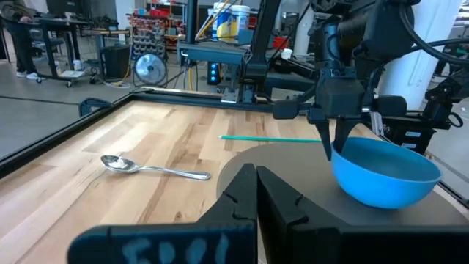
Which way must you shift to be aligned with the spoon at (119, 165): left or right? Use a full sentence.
Measured against the claw, the spoon at (119, 165) lies left.
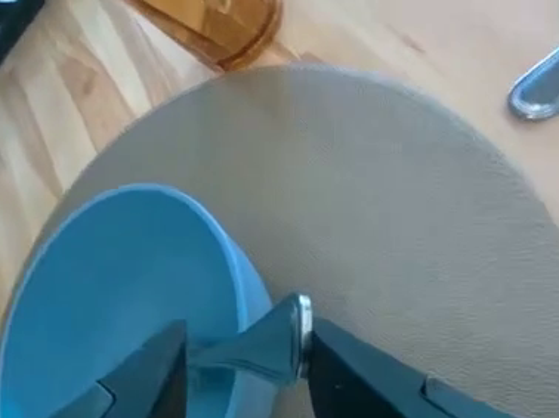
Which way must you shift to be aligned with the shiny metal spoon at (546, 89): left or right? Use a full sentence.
Measured against the claw, the shiny metal spoon at (546, 89) lies right.
